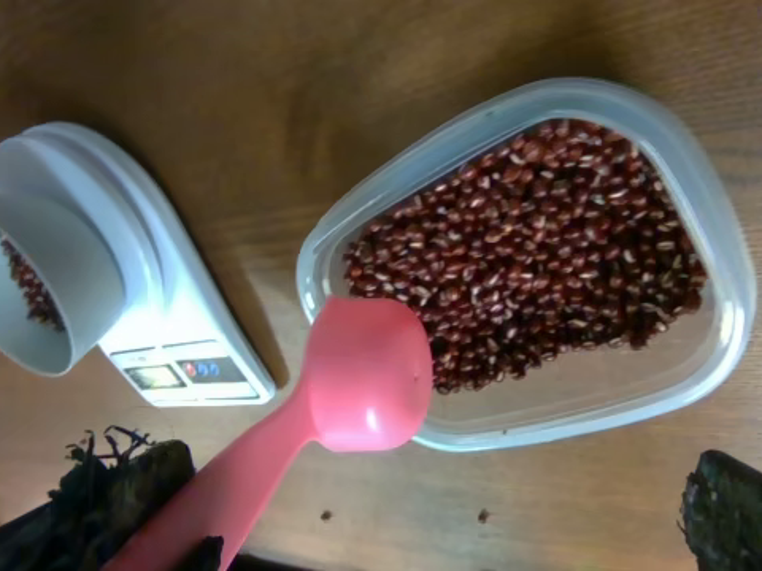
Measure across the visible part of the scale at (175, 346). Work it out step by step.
True size: about 22.1 cm
Opposite edges: (31, 129), (227, 404)
Apparent size = sqrt((227 - 31)^2 + (404 - 129)^2) = 338 px
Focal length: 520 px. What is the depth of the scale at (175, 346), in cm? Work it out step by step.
Depth = focal length * true size / apparent size = 520 * 22.1 / 338 = 34.0 cm
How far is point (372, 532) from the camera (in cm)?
42.3
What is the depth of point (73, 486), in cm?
7.1
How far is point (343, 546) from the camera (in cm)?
45.2
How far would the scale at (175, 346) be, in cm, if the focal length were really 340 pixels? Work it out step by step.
Depth = focal length * true size / apparent size = 340 * 22.1 / 338 = 22.2 cm
